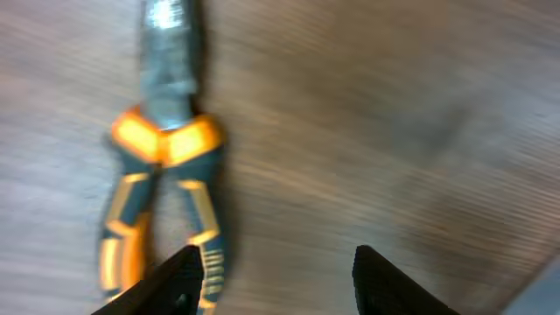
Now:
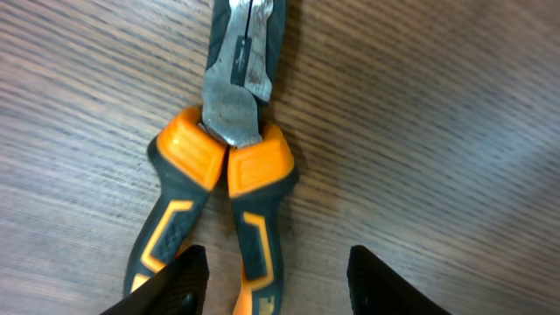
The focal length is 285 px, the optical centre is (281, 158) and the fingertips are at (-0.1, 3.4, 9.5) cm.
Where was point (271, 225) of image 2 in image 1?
[211, 188]
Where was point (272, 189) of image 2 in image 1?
[205, 158]
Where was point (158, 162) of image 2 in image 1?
[113, 145]
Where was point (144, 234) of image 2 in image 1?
[108, 203]
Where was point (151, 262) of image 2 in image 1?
[116, 225]
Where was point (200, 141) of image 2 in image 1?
[143, 127]
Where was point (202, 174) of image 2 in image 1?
[148, 152]
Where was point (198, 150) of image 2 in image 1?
[142, 133]
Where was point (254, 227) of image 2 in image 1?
[195, 190]
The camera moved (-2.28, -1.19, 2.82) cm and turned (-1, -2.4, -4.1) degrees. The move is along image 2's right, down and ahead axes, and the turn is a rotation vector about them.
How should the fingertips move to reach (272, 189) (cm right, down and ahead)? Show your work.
Same point in image 1: (205, 158)
Lens distortion: small
Without the rotation = (205, 158) rotated by (1, 2.4, 4.1) degrees = (218, 148)
Disparity in x = 218 − 272 = -54 px
Pixels from centre = 218 − 281 = -63 px
Depth = (focal length × move right − pixels from centre × move ahead) ÷ disparity = (285 × (-2.28) − (-63) × 2.82) ÷ (-54) = (-649.8 − (-177.66)) ÷ (-54) = -472.14 ÷ (-54) = 8.7 cm
Right of the camera = (x − centre x) × depth ÷ focal length = (272 − 281) × 8.7 ÷ 285 = -0.3 cm
Down from the camera = (y − centre y) × depth ÷ focal length = (189 − 158) × 8.7 ÷ 285 = 0.9 cm
Offset = (right, down, depth) − fingertips = (-0.3, 0.9, 8.7) − (-0.1, 3.4, 9.5) = (-0.2, -2.5, -0.8) cm
Between the fingers? no
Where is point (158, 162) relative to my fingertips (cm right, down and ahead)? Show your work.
Same point in image 1: (113, 145)
Lens distortion: small
Without the rotation = (113, 145) rotated by (1, 2.4, 4.1) degrees = (130, 129)
Disparity in y = 129 − 162 = -33 px
Pixels from centre = 129 − 158 = -29 px
Depth = (focal length × move down − pixels from centre × move ahead) ÷ disparity = (285 × (-1.19) − (-29) × 2.82) ÷ (-33) = (-339.15 − (-81.78)) ÷ (-33) = -257.37 ÷ (-33) = 7.8 cm
Right of the camera = (x − centre x) × depth ÷ focal length = (158 − 281) × 7.8 ÷ 285 = -3.4 cm
Down from the camera = (y − centre y) × depth ÷ focal length = (162 − 158) × 7.8 ÷ 285 = 0.1 cm
Offset = (right, down, depth) − fingertips = (-3.4, 0.1, 7.8) − (-0.1, 3.4, 9.5) = (-3.3, -3.3, -1.7) cm
Between the fingers? no
